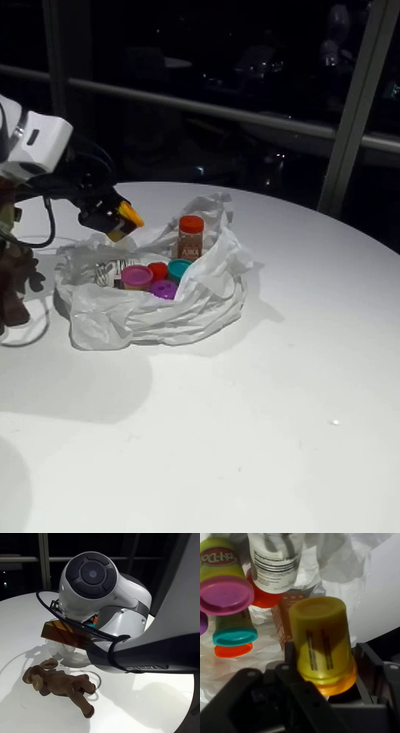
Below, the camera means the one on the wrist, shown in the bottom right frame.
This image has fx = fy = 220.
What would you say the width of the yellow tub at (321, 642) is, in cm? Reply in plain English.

Looks like 4cm.

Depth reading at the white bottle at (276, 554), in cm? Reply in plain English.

Depth: 17cm.

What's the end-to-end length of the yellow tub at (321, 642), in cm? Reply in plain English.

I'd put the yellow tub at (321, 642) at 7cm.

